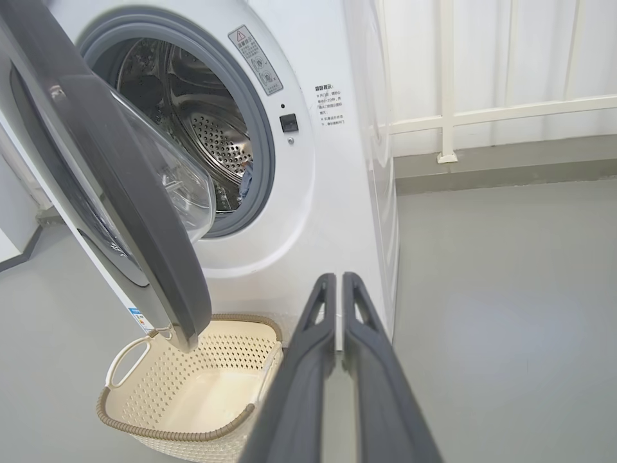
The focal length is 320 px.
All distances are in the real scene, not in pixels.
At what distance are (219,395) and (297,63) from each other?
590 millimetres

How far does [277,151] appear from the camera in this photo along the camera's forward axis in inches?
17.26

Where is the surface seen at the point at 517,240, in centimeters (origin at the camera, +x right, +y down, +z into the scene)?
(55.8, 2.4, 80.0)

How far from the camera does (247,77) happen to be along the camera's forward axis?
0.394 m

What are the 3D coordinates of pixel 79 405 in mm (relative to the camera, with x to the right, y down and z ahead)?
(-477, 363, 666)

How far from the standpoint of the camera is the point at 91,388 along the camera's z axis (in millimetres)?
702

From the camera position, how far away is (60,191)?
0.509 meters

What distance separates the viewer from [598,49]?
34.47 inches

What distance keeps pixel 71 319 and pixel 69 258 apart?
1.591 feet

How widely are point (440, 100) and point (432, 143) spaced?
160 mm

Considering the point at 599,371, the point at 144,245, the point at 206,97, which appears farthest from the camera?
the point at 206,97

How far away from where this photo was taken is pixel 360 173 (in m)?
0.407

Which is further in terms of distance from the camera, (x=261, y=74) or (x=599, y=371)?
(x=599, y=371)

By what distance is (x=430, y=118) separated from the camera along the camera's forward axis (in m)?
1.070

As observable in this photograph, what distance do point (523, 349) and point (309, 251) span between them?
1.380 ft

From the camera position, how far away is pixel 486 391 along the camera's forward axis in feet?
1.588

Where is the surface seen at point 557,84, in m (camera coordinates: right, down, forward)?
(0.814, -0.482, 0.956)

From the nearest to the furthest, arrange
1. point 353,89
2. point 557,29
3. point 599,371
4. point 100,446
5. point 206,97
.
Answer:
point 353,89 → point 599,371 → point 100,446 → point 206,97 → point 557,29

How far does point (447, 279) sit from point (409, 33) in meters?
0.790

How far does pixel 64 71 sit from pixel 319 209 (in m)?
0.318

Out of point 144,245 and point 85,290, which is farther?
point 85,290

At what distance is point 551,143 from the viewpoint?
1.085m

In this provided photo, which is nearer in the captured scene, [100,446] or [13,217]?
[100,446]
